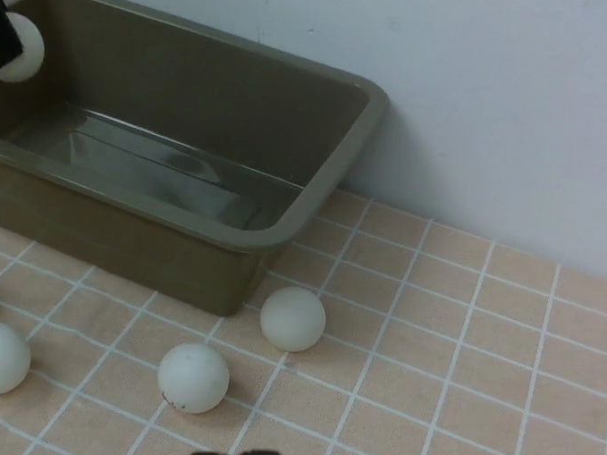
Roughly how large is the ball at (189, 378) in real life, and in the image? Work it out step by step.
Actual span ≈ 3.9 cm
Endpoints: (158, 378), (229, 378)
Span in pixels = 229 − 158 = 71 px
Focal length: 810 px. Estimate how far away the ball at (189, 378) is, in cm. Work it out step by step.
Depth = focal length × actual span ÷ span in pixels = 810 × 3.9 ÷ 71 = 44.5 cm
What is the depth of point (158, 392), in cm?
46.9
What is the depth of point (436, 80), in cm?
56.8
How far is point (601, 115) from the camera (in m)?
0.530
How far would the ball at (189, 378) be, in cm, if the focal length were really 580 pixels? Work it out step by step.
Depth = focal length × actual span ÷ span in pixels = 580 × 3.9 ÷ 71 = 31.9 cm
